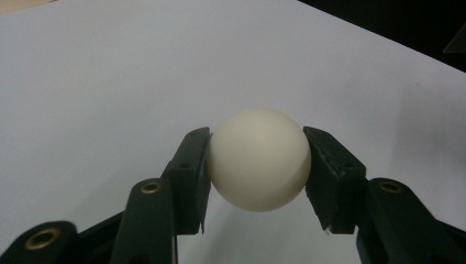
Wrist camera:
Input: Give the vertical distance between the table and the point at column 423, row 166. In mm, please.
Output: Relative to the table, the height of the point at column 423, row 166 is 0mm.
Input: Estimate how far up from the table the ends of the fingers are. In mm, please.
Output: To bring its tips level with the table, the hand must descend 62mm.
